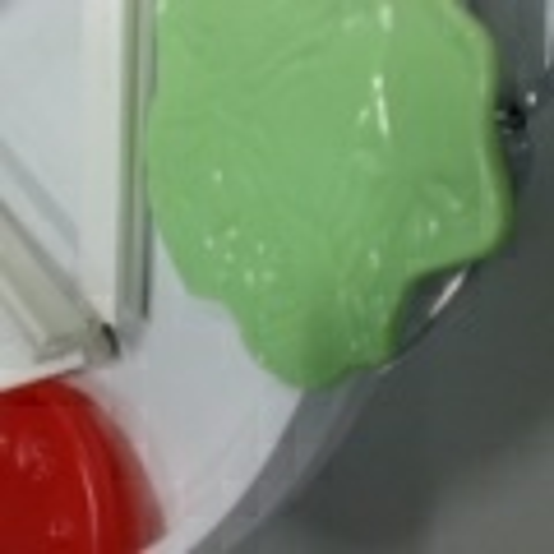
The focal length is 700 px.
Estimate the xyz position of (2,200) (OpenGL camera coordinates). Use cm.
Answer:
(-6.2, 2.0, -14.6)

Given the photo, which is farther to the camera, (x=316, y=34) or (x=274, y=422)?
(x=274, y=422)

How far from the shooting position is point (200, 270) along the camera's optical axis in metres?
0.121

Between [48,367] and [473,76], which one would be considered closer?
[473,76]

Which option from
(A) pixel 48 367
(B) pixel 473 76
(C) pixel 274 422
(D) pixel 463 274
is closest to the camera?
(B) pixel 473 76

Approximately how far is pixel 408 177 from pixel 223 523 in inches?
3.01

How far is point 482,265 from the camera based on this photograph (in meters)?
0.199

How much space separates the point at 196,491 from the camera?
142mm

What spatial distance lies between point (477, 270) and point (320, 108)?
4.56 inches

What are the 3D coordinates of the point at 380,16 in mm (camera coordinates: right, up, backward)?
(10, 35, -86)

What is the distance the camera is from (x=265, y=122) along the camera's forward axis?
0.103 meters

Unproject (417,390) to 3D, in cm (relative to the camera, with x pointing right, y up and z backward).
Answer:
(3.6, -2.8, -21.2)

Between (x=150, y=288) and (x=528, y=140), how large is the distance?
106mm

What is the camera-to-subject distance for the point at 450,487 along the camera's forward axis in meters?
0.207

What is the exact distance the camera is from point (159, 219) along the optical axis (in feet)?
0.418

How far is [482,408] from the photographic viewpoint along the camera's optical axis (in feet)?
0.657

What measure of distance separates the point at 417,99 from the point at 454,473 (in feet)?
0.481

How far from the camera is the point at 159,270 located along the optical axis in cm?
13.6

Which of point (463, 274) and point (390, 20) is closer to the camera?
point (390, 20)

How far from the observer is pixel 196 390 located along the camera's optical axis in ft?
0.448

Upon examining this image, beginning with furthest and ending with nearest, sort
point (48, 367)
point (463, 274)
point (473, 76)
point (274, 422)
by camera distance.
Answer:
1. point (463, 274)
2. point (48, 367)
3. point (274, 422)
4. point (473, 76)

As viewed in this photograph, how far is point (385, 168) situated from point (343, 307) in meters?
0.020
